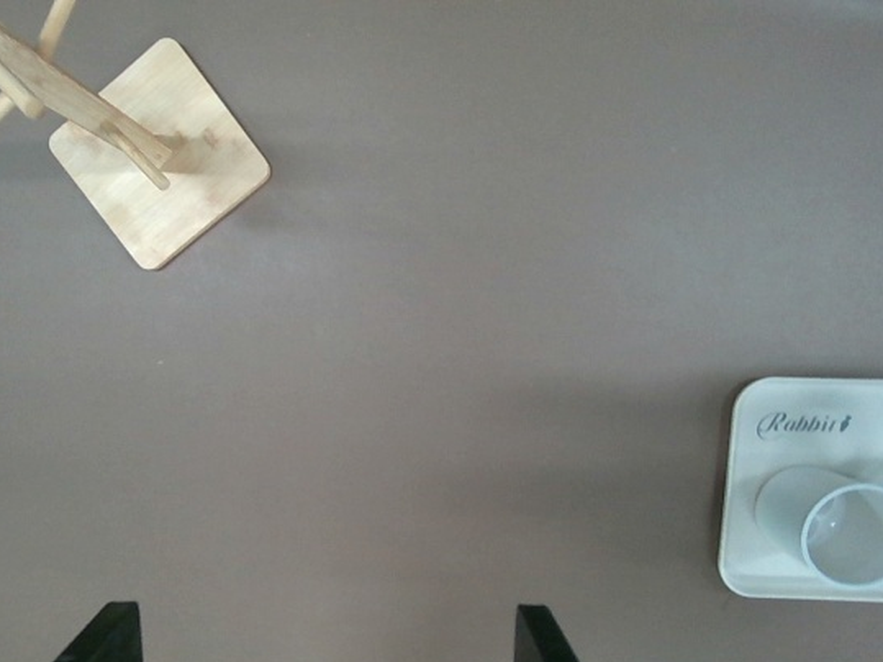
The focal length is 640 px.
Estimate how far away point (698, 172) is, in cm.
59.1
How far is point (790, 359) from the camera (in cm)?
61.0
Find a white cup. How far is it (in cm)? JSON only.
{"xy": [847, 531], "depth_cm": 60.4}
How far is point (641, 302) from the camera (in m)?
0.610
